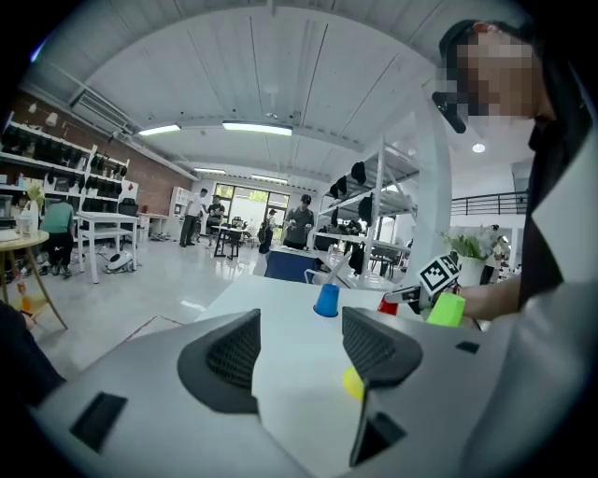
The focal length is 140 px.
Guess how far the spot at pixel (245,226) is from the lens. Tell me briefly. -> 427 cm from the camera.
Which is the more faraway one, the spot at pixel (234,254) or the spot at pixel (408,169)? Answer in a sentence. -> The spot at pixel (234,254) lies farther out.
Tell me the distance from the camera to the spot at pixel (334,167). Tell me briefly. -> 360 cm or so.
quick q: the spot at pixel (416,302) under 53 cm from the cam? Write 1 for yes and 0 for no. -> 1
